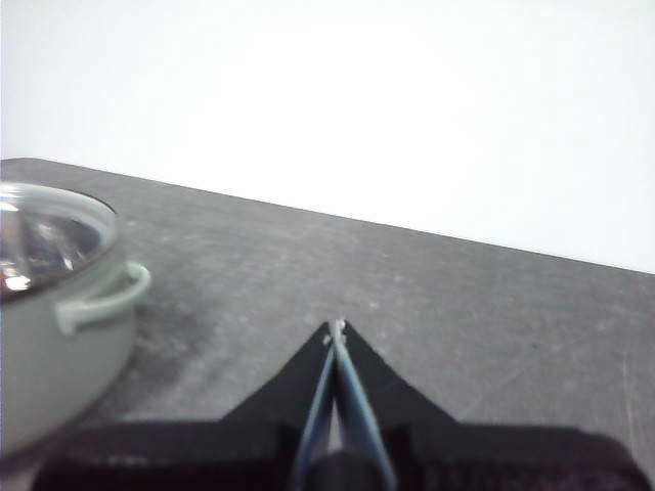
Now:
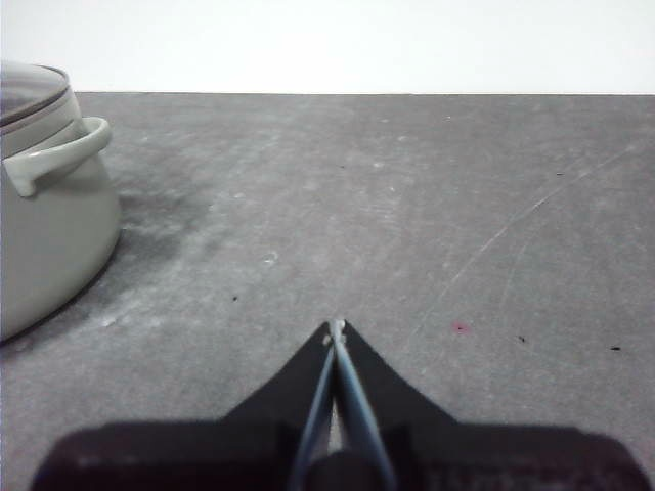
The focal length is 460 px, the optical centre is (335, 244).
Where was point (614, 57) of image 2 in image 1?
[595, 232]
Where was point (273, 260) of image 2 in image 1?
hidden
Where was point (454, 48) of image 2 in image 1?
[455, 199]
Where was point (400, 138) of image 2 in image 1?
[396, 278]
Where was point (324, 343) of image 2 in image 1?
on the gripper
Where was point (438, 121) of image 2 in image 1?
[432, 265]
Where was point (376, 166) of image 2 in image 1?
[371, 306]
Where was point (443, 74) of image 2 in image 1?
[442, 218]
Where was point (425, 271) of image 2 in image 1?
hidden
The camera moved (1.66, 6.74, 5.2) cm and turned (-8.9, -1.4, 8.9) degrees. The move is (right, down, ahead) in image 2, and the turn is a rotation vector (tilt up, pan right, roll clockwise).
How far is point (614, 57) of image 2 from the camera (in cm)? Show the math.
In image 1: (595, 232)
Lens distortion: small
Corrected for the turn = (595, 232) rotated by (8.9, 1.4, -8.9) degrees = (605, 116)
Disparity in y = 116 - 57 = 59 px
Pixels from centre = 116 - 244 = -128 px
Depth = (focal length * move down - pixels from centre * move ahead) / disparity = (460 * 6.74 - (-128) * 5.2) / 59 = (3100.4 - (-665.6)) / 59 = 3766 / 59 = 63.8 cm
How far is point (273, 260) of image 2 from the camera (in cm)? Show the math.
In image 1: hidden, so can't triangulate
Depth by eye ≈ 37.2 cm
